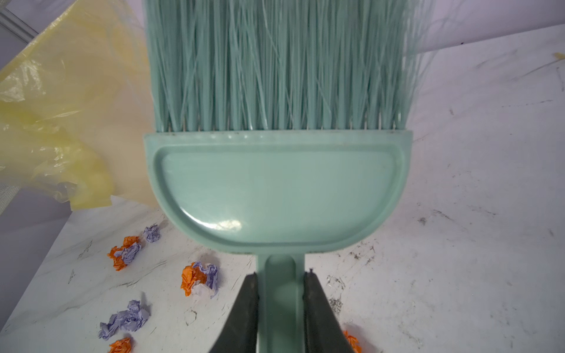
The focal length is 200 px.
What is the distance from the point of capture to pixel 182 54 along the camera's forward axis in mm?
89

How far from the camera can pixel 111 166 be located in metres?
0.293

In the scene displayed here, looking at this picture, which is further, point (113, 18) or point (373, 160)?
point (113, 18)

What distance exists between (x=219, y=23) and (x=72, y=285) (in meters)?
0.625

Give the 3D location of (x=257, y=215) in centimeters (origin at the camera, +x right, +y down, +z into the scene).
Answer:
(-1.0, 1.9, 9.0)

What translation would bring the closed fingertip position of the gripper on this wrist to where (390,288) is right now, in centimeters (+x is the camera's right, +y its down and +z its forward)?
(12.5, 7.1, 12.5)

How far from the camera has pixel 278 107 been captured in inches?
3.49

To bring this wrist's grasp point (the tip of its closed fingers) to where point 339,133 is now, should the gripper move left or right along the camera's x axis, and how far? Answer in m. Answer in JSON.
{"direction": "right", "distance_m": 0.027}

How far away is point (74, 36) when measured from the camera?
209mm

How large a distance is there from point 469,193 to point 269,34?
27.7 centimetres

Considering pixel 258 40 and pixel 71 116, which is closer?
pixel 258 40

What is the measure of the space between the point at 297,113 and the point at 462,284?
246mm

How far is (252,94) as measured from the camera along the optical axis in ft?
0.288

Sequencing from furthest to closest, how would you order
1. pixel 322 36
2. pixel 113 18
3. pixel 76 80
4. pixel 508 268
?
pixel 113 18 > pixel 76 80 > pixel 508 268 > pixel 322 36

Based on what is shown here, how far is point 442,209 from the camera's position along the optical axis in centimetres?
23.2

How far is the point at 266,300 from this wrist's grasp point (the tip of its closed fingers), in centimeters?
0.8

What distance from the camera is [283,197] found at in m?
0.089

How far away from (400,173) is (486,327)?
0.689ft

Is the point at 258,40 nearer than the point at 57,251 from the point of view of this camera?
Yes

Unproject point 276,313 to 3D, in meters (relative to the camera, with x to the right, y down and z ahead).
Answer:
(-0.001, 0.060, 0.090)

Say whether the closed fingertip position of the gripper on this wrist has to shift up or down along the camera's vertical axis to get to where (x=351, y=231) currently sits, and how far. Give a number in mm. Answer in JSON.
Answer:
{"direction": "up", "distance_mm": 25}

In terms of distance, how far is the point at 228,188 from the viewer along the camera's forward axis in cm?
9.0

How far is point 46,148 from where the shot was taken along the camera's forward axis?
234 mm

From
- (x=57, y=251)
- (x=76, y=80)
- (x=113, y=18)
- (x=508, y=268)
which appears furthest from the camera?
(x=57, y=251)

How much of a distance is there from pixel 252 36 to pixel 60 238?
778 mm

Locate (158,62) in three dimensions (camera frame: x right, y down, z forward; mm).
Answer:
(-55, -46, 90)

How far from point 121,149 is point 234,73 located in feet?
0.913
